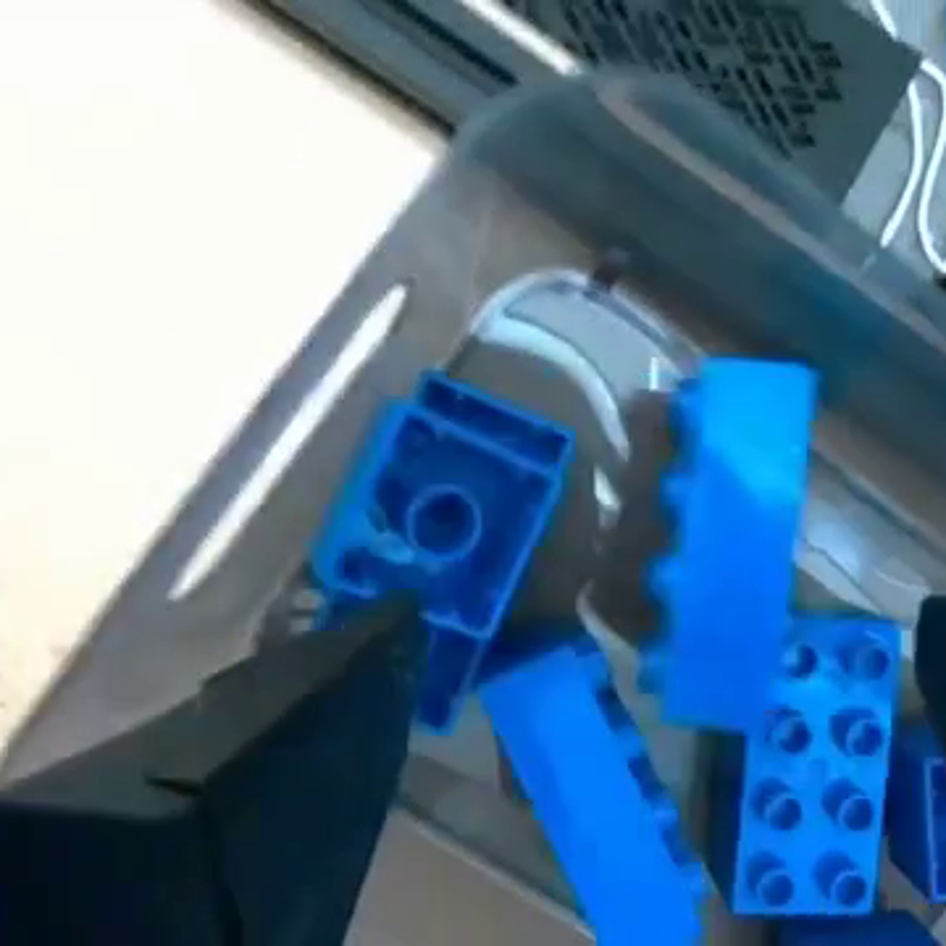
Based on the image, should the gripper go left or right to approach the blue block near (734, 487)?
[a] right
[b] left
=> [a] right
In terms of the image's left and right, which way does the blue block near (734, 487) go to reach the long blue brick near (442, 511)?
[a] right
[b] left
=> [b] left
